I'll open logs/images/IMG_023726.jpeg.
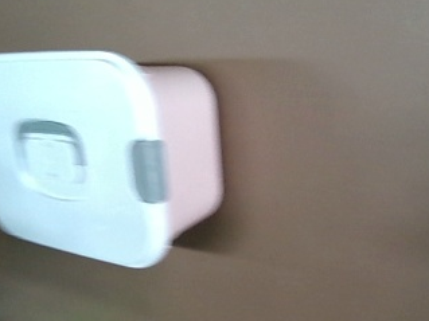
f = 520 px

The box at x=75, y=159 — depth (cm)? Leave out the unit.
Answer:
62.1
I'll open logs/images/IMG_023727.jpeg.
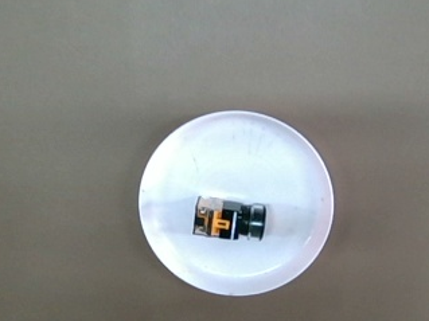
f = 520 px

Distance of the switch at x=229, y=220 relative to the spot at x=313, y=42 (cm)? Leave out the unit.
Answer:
17.9
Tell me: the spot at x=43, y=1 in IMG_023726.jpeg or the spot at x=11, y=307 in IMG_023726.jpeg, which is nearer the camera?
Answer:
spot at x=43, y=1 in IMG_023726.jpeg
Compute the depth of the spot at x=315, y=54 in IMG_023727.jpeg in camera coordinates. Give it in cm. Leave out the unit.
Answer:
47.8
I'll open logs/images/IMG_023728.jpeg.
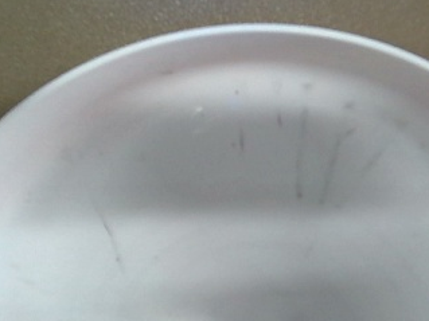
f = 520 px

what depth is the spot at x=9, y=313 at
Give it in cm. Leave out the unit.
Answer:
14.7
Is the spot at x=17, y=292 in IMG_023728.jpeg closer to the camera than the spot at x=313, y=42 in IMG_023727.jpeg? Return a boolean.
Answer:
True
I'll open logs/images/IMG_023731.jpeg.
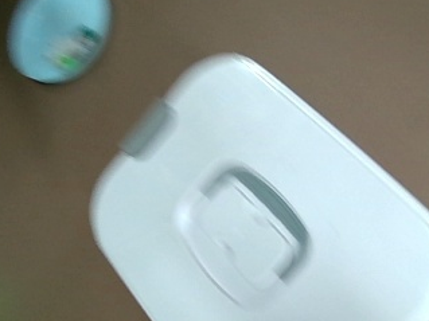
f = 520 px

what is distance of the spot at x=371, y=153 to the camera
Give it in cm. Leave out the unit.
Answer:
57.7
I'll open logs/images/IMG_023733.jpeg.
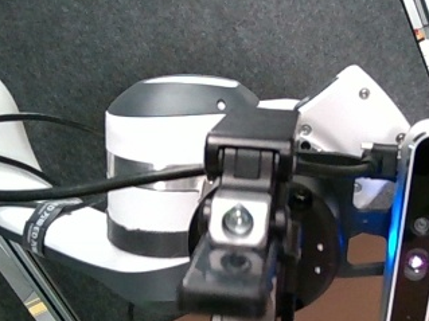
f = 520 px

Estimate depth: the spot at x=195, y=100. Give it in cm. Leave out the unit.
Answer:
30.8
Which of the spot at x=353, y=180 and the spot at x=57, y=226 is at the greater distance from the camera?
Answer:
spot at x=57, y=226
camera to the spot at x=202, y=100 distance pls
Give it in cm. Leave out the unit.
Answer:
30.8
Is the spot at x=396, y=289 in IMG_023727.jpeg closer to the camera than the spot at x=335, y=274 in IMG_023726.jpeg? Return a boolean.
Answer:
True
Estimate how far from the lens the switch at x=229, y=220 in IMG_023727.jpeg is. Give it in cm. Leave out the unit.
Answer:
48.0
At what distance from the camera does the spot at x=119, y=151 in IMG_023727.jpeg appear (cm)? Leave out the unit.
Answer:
51.1
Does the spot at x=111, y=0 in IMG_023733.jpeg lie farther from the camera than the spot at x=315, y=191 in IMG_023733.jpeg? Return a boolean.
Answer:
True
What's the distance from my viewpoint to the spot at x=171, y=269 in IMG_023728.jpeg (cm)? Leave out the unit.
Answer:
14.4
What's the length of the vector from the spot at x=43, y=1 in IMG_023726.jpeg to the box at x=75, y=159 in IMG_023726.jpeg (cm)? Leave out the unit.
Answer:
32.8
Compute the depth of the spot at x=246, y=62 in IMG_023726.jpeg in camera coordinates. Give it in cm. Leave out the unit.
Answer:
62.9
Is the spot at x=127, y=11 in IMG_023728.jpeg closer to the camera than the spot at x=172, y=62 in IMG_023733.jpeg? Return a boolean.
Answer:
True
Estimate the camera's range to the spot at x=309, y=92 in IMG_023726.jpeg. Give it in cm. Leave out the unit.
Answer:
58.5
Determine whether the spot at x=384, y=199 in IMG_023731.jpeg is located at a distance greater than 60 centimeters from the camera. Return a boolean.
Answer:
False
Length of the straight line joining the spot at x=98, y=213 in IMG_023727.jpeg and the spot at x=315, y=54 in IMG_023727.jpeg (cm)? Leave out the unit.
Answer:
25.7
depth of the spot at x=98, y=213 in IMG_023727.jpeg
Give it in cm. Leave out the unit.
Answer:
52.7
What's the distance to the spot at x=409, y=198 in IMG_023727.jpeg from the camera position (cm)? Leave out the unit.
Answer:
49.9
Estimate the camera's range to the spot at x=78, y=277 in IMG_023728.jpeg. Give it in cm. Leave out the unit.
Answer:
14.6
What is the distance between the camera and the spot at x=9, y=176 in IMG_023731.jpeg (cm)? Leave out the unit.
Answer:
87.2
